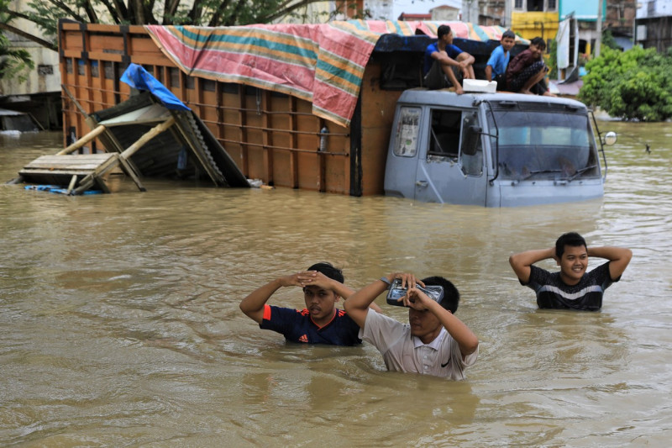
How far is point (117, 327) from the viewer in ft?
20.7

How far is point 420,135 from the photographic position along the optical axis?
1195 centimetres

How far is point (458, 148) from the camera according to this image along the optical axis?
11.5 metres

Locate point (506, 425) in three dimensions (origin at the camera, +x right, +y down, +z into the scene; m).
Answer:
(0.86, 1.02, 4.39)

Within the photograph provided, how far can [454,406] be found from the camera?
15.3ft

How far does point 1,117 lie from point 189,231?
18.9 meters

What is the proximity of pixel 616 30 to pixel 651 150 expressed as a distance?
33.3 m

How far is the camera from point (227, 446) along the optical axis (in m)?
4.14

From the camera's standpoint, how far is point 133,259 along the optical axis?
8.77m

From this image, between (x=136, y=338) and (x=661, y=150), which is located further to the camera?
(x=661, y=150)

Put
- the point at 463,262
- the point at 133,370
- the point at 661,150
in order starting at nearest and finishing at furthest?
the point at 133,370
the point at 463,262
the point at 661,150

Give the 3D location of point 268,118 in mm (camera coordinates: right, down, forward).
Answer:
(-1063, -1651, 13711)

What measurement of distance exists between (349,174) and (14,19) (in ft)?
66.5

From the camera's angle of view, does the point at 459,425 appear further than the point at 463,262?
No

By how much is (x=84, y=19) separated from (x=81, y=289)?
59.2ft

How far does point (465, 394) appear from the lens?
190 inches

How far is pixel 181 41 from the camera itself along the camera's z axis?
14.7 meters

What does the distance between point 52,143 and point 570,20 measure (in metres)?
24.5

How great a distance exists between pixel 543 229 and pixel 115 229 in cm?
503

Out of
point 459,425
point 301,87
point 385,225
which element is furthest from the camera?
point 301,87

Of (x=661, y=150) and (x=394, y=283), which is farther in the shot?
(x=661, y=150)

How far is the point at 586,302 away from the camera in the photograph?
6.50 m

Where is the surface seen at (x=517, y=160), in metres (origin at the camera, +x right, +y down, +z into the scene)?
(2.32, -0.81, 11.18)
